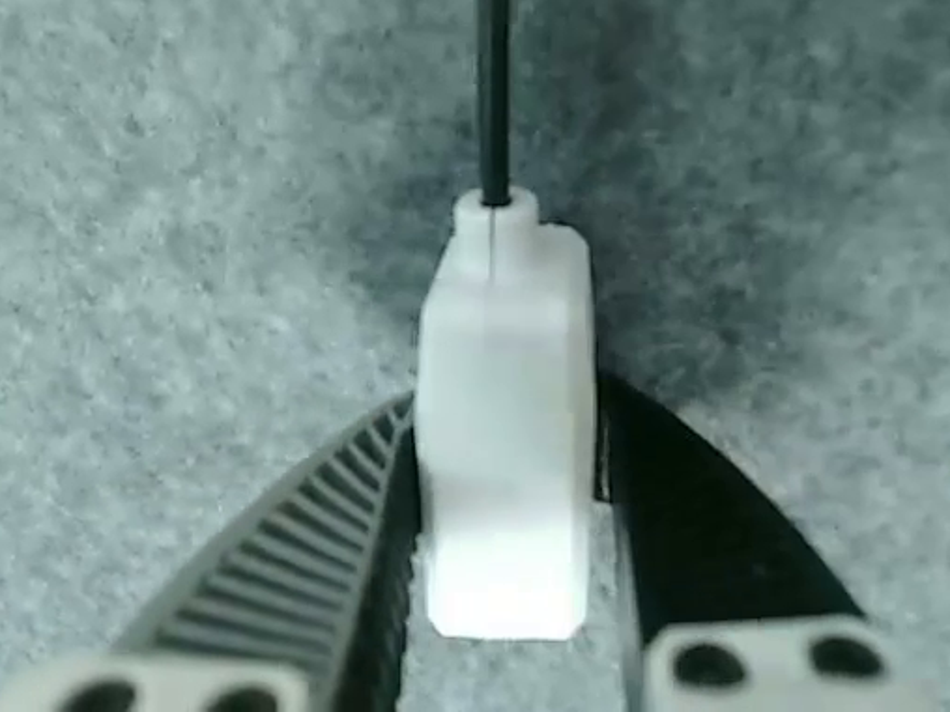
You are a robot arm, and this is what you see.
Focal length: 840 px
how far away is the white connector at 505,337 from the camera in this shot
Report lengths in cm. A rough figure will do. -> ~10cm
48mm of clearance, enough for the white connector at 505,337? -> Yes
